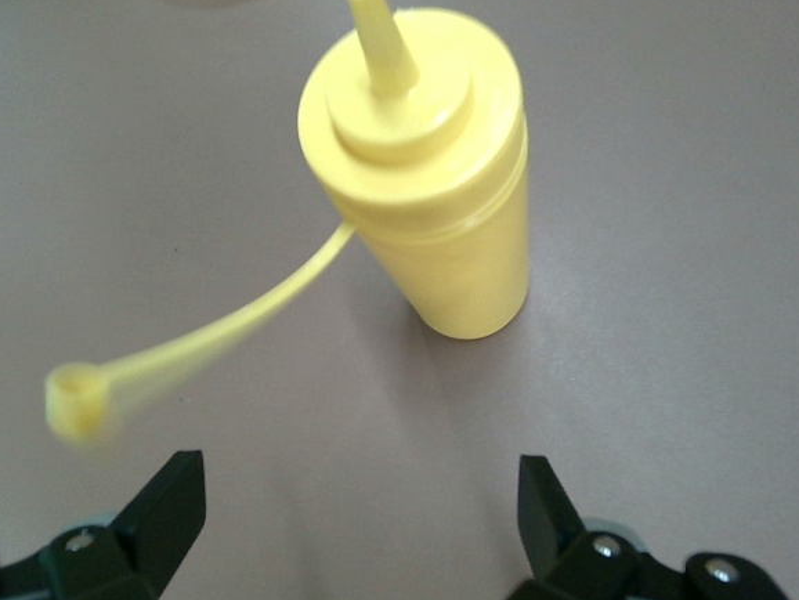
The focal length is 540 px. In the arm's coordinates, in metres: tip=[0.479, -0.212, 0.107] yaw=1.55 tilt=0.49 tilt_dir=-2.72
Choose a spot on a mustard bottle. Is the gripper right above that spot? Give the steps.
Mustard bottle: at (412, 122)
Spot straight below the gripper: (428, 461)
Error right in the image ≈ 0.027 m, after correcting for the viewing angle (in raw pixels, the point is left of the landing spot)
Error up in the image ≈ 0.080 m
Image right, in the arm's axes = (cos(yaw), sin(yaw)) = (cos(1.55), sin(1.55)) = (0.021, 1.000)
Image up, in the arm's axes = (-sin(yaw), cos(yaw)) = (-1.000, 0.021)
Move = error right × image right + error up × image up = 0.027 × (0.021, 1.000) + 0.080 × (-1.000, 0.021) = (-0.079, 0.029) m
New position = tip + move = (0.479, -0.212) + (-0.079, 0.029) = (0.400, -0.183) m
Distance to move = √((-0.079)² + 0.029²) = 0.084 m
Lined up (within 0.02 m)? 0.084 ≥ 0.02, so no
